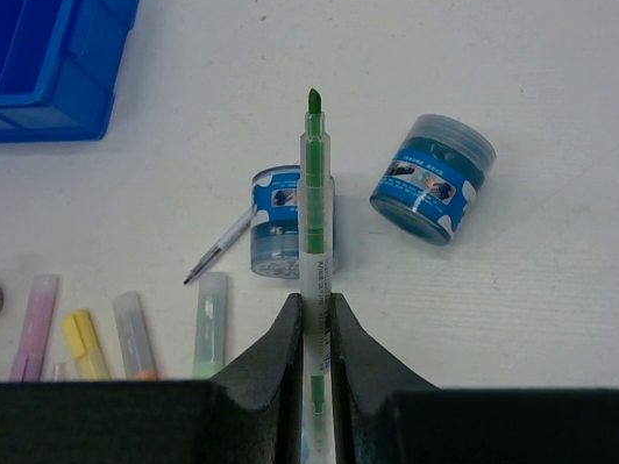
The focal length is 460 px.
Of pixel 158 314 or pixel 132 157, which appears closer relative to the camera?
pixel 158 314

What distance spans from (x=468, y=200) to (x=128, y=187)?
0.319 meters

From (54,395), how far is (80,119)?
479 mm

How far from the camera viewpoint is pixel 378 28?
0.413m

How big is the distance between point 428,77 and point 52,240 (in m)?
0.391

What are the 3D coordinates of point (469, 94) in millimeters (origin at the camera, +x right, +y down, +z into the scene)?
(130, -112, 369)

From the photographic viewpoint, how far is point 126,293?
40.6 centimetres

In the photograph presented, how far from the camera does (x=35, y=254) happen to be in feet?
1.522

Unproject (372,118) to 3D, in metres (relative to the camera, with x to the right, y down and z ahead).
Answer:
(0.054, -0.097, 0.390)

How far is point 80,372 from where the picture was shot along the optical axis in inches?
15.54

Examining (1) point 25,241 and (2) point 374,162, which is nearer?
(2) point 374,162

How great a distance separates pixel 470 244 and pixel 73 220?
376 millimetres

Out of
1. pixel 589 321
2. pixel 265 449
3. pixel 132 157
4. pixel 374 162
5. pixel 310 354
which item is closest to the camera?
pixel 265 449

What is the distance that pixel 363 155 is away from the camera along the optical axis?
384mm

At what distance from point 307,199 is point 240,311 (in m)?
0.269

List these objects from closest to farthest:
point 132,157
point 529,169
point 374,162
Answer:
point 529,169, point 374,162, point 132,157

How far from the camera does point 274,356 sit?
93 mm

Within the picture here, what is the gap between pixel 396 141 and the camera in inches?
14.88

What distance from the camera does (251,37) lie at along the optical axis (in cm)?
45.6

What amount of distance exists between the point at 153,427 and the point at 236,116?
42.4cm

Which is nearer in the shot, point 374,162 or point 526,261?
point 526,261

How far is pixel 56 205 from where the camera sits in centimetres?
47.3

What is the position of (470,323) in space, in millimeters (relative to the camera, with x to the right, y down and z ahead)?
(115, 65, 321)
